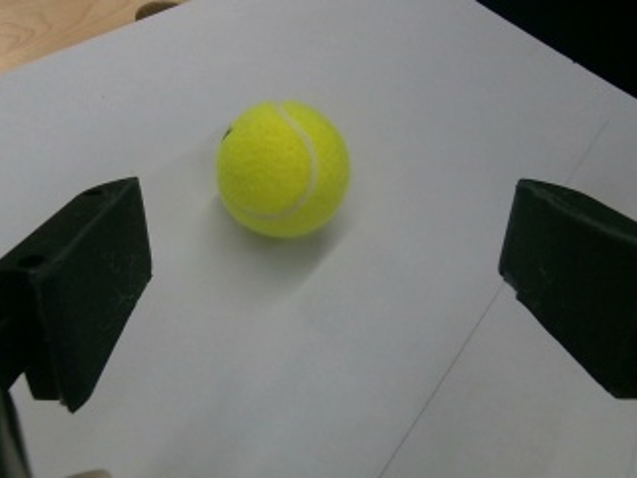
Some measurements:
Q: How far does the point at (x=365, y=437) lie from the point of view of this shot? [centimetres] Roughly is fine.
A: 19 cm.
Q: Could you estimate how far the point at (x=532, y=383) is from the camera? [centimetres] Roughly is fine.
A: 23 cm.
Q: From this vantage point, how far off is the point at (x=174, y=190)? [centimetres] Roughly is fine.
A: 23 cm.
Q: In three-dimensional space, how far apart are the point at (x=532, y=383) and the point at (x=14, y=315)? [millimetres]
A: 233 mm.
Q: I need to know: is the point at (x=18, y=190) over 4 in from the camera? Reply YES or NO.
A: YES.
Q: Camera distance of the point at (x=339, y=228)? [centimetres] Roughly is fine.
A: 25 cm.
